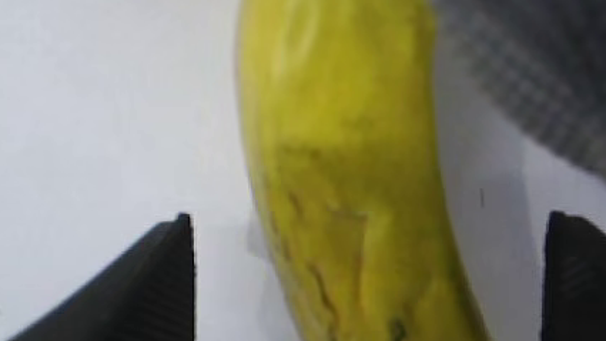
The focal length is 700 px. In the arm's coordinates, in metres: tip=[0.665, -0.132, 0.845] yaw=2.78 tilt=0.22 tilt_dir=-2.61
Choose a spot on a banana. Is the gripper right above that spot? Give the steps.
Banana: pixel (342, 184)
Where the gripper would land: (368, 264)
Gap right in the image ≈ -0.005 m
Gap up in the image ≈ 0.016 m
Image right, in the arm's axes = (cos(yaw), sin(yaw)) = (cos(2.78), sin(2.78)) = (-0.935, 0.354)
Image up, in the arm's axes = (-sin(yaw), cos(yaw)) = (-0.354, -0.935)
Move = gap right × image right + gap up × image up = -0.005 × (-0.935, 0.354) + 0.016 × (-0.354, -0.935) = (-0.001, -0.017) m
Target = tip + move = (0.665, -0.132) + (-0.001, -0.017) = (0.664, -0.149) m
Distance to move = √((-0.001)² + (-0.017)²) = 0.017 m
Lined up (within 0.02 m)? 0.017 < 0.02, so yes
